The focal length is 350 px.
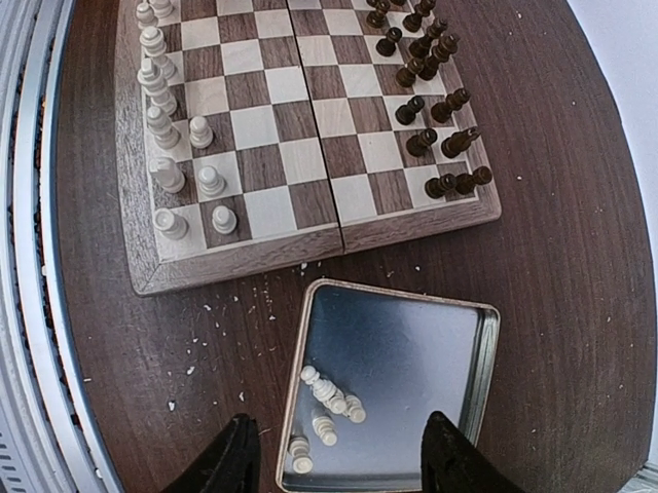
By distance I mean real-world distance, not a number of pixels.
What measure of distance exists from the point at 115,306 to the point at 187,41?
0.205m

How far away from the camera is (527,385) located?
0.959 feet

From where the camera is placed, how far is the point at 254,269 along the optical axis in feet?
0.714

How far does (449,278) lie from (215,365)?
0.196 meters

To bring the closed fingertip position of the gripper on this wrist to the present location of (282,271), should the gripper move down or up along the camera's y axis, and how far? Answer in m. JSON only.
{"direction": "up", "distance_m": 0.035}

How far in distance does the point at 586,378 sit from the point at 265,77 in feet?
1.494

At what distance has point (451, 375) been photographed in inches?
10.69

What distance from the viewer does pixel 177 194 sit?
21.1cm

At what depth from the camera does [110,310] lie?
213 millimetres

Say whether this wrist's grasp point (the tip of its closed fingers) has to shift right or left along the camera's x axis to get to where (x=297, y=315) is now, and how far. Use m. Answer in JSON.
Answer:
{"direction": "left", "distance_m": 0.028}

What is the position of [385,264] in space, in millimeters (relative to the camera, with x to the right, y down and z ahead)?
(39, 16, 267)

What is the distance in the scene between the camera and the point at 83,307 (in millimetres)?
207

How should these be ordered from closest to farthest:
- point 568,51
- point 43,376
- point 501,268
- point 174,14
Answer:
point 43,376
point 174,14
point 501,268
point 568,51

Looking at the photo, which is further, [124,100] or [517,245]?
[517,245]

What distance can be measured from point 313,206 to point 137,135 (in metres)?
0.134

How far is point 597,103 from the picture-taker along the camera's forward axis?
37.6 centimetres

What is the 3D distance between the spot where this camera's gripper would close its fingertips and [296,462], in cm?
14.7

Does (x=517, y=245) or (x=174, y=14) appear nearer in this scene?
(x=174, y=14)

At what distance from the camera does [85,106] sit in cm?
21.9

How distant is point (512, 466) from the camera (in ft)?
0.922

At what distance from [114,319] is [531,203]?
38.2cm

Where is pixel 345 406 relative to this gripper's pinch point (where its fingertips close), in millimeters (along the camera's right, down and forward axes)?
(6, 55, 127)

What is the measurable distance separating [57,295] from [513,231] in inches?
15.49

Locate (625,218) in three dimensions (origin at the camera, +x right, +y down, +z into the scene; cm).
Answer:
(40.1, -3.6, 36.3)

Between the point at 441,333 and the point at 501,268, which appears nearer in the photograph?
the point at 441,333

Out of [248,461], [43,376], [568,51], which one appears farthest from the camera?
[568,51]

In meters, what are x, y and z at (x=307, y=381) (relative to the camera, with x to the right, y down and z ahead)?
(-0.018, 0.095, 0.227)
